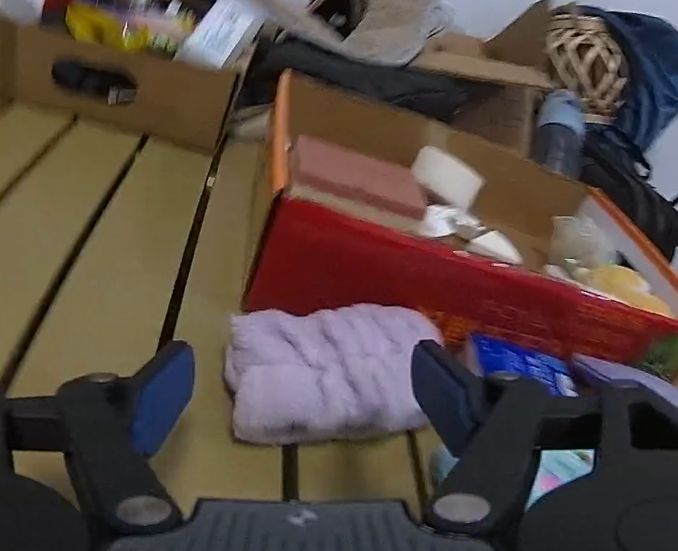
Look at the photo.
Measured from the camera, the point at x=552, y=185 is 50.7 cm away.
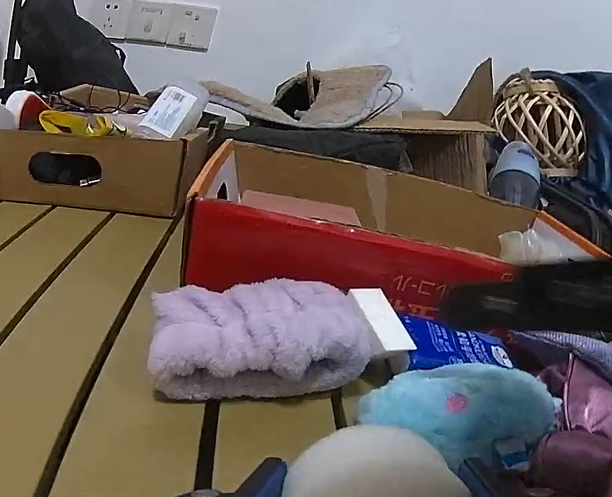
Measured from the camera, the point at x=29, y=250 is 35.2 cm away.
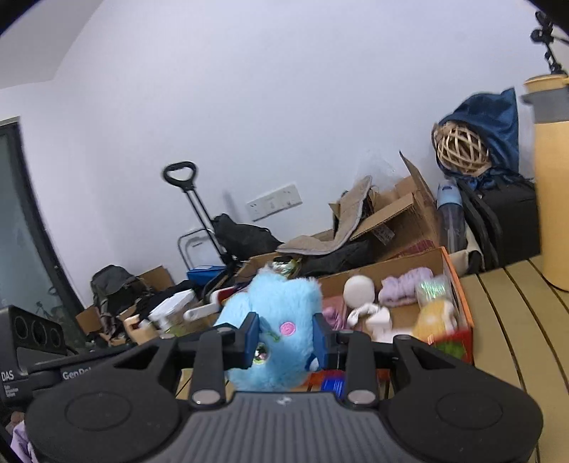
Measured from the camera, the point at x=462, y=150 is 64.9 cm away.
